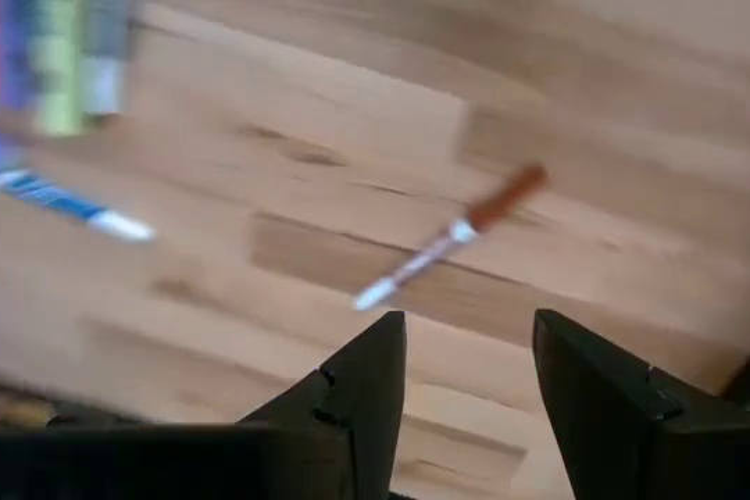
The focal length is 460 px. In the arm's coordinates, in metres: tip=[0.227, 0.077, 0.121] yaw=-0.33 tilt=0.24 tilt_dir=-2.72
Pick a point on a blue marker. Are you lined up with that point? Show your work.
Blue marker: pixel (9, 178)
Where the gripper would land: (501, 157)
Offset right in the picture ≈ -0.293 m
Offset up in the picture ≈ -0.025 m
Picture right, in the arm's axes = (cos(yaw), sin(yaw)) = (cos(-0.33), sin(-0.33)) = (0.946, -0.324)
Picture up, in the arm's axes = (-sin(yaw), cos(yaw)) = (0.324, 0.946)
Move = offset right × picture right + offset up × picture up = -0.293 × (0.946, -0.324) + (-0.025) × (0.324, 0.946) = (-0.285, 0.071) m
Goal = tip + move = (0.227, 0.077) + (-0.285, 0.071) = (-0.058, 0.148) m
Distance to move = √((-0.285)² + 0.071²) = 0.294 m
Lined up (within 0.02 m)? 0.294 ≥ 0.02, so no
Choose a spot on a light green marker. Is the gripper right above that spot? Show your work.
Light green marker: pixel (57, 40)
Where the gripper would land: (501, 157)
Offset right in the picture ≈ -0.211 m
Offset up in the picture ≈ 0.051 m
Picture right, in the arm's axes = (cos(yaw), sin(yaw)) = (cos(-0.33), sin(-0.33)) = (0.946, -0.324)
Picture up, in the arm's axes = (-sin(yaw), cos(yaw)) = (0.324, 0.946)
Move = offset right × picture right + offset up × picture up = -0.211 × (0.946, -0.324) + 0.051 × (0.324, 0.946) = (-0.183, 0.117) m
Goal = tip + move = (0.227, 0.077) + (-0.183, 0.117) = (0.044, 0.194) m
Distance to move = √((-0.183)² + 0.117²) = 0.217 m
Lined up (within 0.02 m)? 0.217 ≥ 0.02, so no
